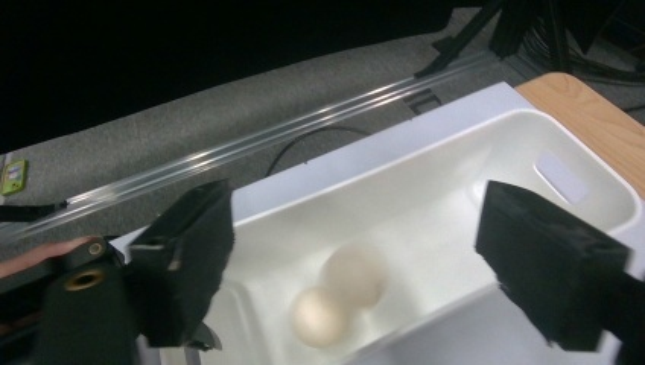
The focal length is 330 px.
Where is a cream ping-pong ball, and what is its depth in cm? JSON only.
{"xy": [355, 269], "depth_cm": 27.6}
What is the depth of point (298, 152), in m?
1.192
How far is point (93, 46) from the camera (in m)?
0.911
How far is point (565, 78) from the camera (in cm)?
40.5
